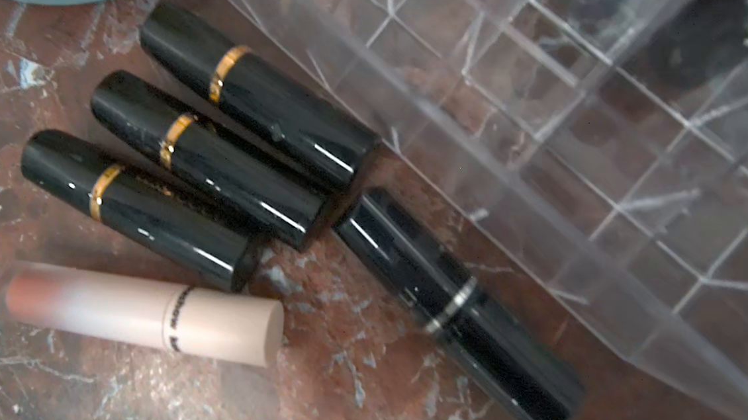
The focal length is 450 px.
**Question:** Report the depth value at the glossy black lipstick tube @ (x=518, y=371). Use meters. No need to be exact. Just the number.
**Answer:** 0.11

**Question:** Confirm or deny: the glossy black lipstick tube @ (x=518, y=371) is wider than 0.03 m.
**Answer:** Nope

